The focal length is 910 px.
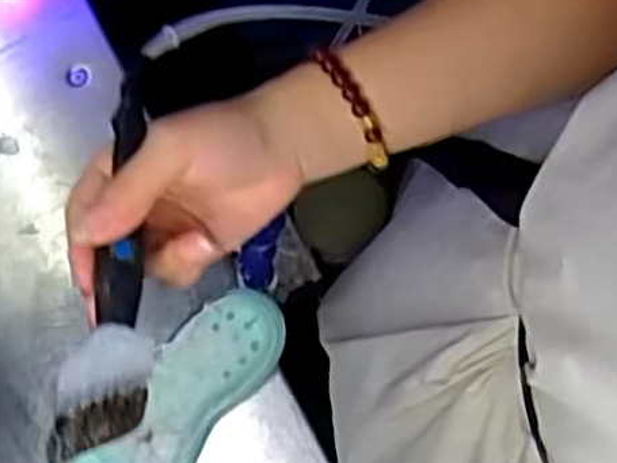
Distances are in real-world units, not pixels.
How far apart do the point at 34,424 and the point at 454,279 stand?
13.60 inches

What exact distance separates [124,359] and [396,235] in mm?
303

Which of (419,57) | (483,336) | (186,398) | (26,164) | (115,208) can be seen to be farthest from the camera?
(26,164)

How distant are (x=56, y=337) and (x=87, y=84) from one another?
0.207 metres

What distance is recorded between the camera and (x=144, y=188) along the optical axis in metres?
0.360

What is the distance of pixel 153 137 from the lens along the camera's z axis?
37.0 cm

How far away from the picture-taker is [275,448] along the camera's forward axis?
0.665 meters

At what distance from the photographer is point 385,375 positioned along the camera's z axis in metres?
0.516

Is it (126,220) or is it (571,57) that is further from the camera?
(571,57)

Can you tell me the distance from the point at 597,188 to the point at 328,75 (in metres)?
0.152

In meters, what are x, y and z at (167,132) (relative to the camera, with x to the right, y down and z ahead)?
(-0.058, -0.041, 0.372)

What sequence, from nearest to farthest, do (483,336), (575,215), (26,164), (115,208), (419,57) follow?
(575,215) → (115,208) → (419,57) → (483,336) → (26,164)

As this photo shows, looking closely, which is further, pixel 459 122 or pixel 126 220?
pixel 459 122

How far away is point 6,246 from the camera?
2.297 ft

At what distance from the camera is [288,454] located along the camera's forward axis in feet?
2.176

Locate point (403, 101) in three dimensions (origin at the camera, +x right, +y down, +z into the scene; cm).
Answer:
(4.3, -5.9, 41.6)

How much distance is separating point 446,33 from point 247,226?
124 mm

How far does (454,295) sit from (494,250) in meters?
0.035

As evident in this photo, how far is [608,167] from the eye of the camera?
288 millimetres

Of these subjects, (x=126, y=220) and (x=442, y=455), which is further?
(x=442, y=455)

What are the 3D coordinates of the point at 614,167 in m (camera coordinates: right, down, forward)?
(0.094, -0.020, 0.284)

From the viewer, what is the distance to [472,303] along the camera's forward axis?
47.7cm

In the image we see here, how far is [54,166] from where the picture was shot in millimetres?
712
